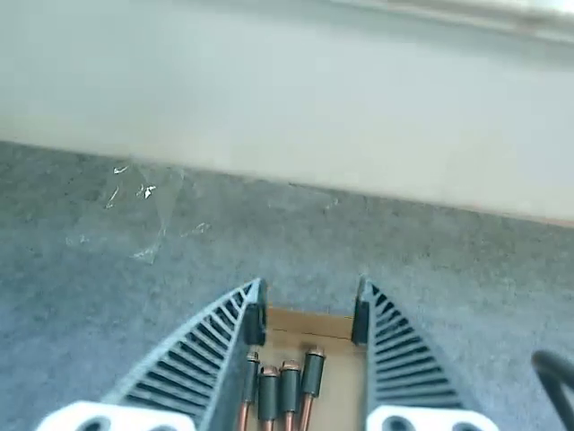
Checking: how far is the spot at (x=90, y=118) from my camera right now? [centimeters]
47.8 cm
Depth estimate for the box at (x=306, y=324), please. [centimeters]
38.8 cm
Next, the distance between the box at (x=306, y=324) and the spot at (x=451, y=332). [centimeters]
15.8 cm
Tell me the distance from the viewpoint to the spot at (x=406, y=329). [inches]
4.1 in
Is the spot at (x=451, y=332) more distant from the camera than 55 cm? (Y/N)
N
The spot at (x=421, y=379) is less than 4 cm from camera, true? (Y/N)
N
